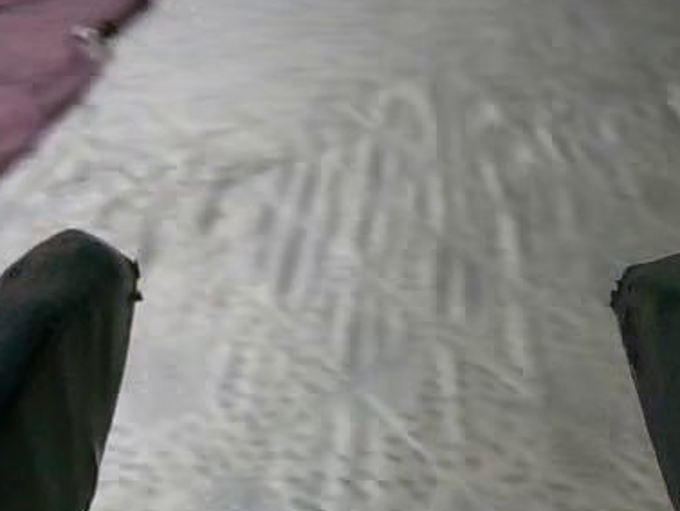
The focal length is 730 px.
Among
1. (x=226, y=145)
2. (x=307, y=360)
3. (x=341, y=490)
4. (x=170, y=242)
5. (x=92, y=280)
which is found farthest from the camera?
(x=226, y=145)

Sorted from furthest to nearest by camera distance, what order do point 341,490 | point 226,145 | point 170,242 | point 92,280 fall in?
point 226,145
point 170,242
point 341,490
point 92,280

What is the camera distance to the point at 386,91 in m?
0.940

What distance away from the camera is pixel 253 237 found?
2.254ft

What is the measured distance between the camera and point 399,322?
60.5cm

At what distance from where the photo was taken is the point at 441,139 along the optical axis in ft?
2.773

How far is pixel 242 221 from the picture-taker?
0.705m

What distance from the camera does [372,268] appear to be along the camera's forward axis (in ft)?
2.160

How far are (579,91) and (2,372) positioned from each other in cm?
99.0

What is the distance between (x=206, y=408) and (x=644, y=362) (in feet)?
1.498

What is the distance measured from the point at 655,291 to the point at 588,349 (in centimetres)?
52.5

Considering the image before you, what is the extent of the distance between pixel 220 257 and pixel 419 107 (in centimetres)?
37.0

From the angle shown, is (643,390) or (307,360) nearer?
(643,390)

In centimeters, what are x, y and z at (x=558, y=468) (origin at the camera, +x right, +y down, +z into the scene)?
(14.6, 14.3, 50.0)

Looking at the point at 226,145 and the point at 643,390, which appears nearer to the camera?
the point at 643,390

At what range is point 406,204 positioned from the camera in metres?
0.739

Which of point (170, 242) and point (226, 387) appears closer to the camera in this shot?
point (226, 387)

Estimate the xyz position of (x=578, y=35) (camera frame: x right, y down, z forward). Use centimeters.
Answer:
(36.1, -33.4, 111.8)

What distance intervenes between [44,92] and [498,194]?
540mm

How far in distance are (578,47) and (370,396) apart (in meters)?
0.750

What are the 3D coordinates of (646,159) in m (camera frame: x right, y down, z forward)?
(0.346, -0.108, 0.836)

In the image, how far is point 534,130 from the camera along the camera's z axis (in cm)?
87.6

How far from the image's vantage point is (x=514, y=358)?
0.578 metres
